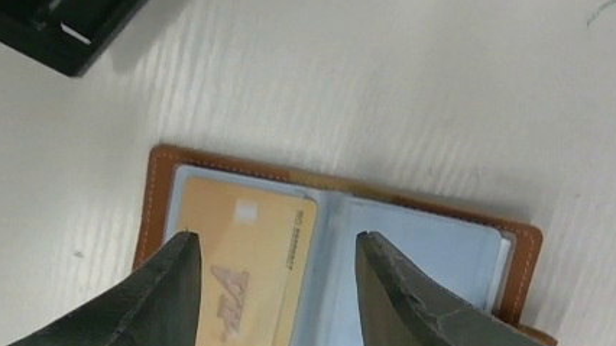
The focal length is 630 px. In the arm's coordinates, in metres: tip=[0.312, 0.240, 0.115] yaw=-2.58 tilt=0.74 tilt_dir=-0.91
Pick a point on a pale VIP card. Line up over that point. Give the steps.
Pale VIP card: at (253, 222)
Where the gripper would land: (302, 176)
Error right in the image ~ -0.019 m
Error up in the image ~ -0.019 m
Image right, in the arm's axes = (cos(yaw), sin(yaw)) = (cos(-2.58), sin(-2.58)) = (-0.846, -0.533)
Image up, in the arm's axes = (-sin(yaw), cos(yaw)) = (0.533, -0.846)
Move = error right * image right + error up * image up = -0.019 * (-0.846, -0.533) + (-0.019) * (0.533, -0.846) = (0.006, 0.026) m
Goal = tip + move = (0.312, 0.240) + (0.006, 0.026) = (0.318, 0.266) m
Length of the move = sqrt(0.006**2 + 0.026**2) = 0.027 m
Lined up to begin with (within 0.02 m)? 0.027 >= 0.02, so no
